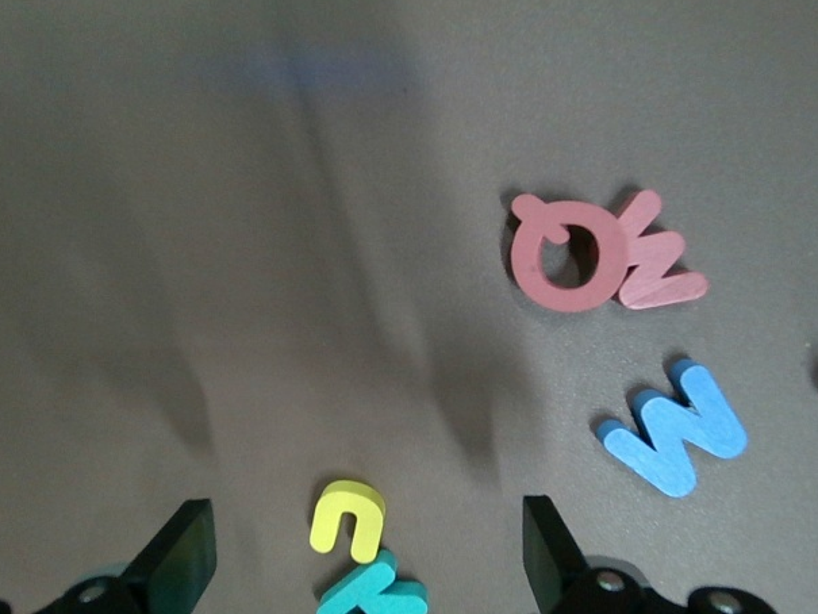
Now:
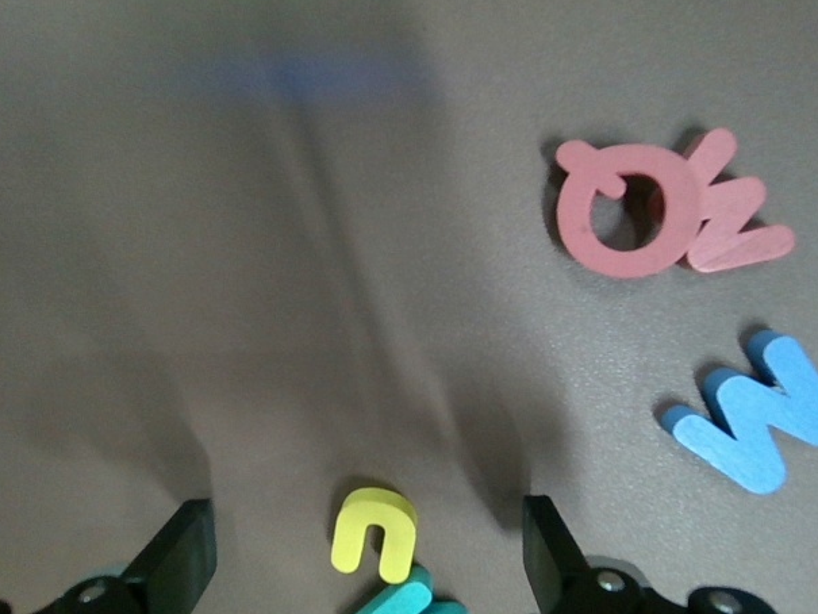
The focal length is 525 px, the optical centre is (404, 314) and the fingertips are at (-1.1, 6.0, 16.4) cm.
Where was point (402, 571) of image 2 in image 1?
[370, 553]
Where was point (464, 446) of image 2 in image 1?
[429, 448]
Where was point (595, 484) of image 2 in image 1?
[539, 485]
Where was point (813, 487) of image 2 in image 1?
[721, 493]
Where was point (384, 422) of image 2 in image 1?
[363, 423]
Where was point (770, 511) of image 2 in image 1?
[685, 512]
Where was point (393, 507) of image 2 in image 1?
[365, 498]
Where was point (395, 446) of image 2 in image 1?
[369, 446]
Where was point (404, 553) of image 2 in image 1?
[373, 538]
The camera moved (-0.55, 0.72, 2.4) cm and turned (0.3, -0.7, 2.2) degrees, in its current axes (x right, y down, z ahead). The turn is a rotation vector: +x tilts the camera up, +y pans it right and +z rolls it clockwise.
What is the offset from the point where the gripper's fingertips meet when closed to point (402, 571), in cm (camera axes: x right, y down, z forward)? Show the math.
Match in image 1: (370, 553)
Lens distortion: small
Corrected for the turn = (370, 553) rotated by (-0.3, 0.7, -2.2) degrees = (386, 557)
Shift in x = 386 − 402 = -16 px
Pixels from centre = 386 − 404 = -18 px
Depth = (focal length × move right − pixels from centre × move ahead) / shift = (525 × (-0.55) − (-18) × 2.4) / (-16) = (-288.75 − (-43.2)) / (-16) = -245.55 / (-16) = 15.3 cm
Right of the camera = (x − centre x) × depth / focal length = (402 − 404) × 15.3 / 525 = -0.1 cm
Down from the camera = (y − centre y) × depth / focal length = (571 − 314) × 15.3 / 525 = 7.5 cm
Offset = (right, down, depth) − fingertips = (-0.1, 7.5, 15.3) − (-1.1, 6.0, 16.4) = (1.0, 1.5, -1.1) cm
Between the fingers? maybe
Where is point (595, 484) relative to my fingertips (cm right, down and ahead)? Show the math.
Match in image 1: (539, 485)
Lens distortion: small
Corrected for the turn = (539, 485) rotated by (-0.3, 0.7, -2.2) degrees = (553, 483)
Shift in x = 553 − 595 = -42 px
Pixels from centre = 553 − 404 = 149 px
Depth = (focal length × move right − pixels from centre × move ahead) / shift = (525 × (-0.55) − 149 × 2.4) / (-42) = (-288.75 − 357.6) / (-42) = -646.35 / (-42) = 15.4 cm
Right of the camera = (x − centre x) × depth / focal length = (595 − 404) × 15.4 / 525 = 5.6 cm
Down from the camera = (y − centre y) × depth / focal length = (484 − 314) × 15.4 / 525 = 5.0 cm
Offset = (right, down, depth) − fingertips = (5.6, 5.0, 15.4) − (-1.1, 6.0, 16.4) = (6.7, -1.0, -1.0) cm
Between the fingers? no
